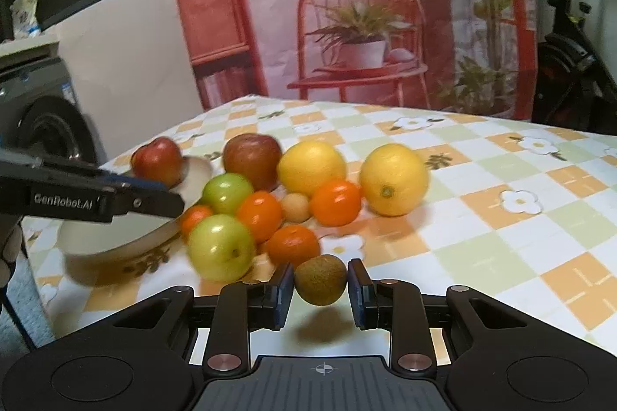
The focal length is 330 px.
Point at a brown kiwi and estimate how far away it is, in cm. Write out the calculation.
Location: (321, 280)
Edge pixels: (320, 255), (320, 306)
Apparent size = 306 - 255 = 51 px
Physical size ≈ 2.3 cm
Distance = focal length * physical size / apparent size = 330 * 2.3 / 51 = 14.9 cm
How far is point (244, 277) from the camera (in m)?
0.225
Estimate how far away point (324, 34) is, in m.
0.904
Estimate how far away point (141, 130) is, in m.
1.233
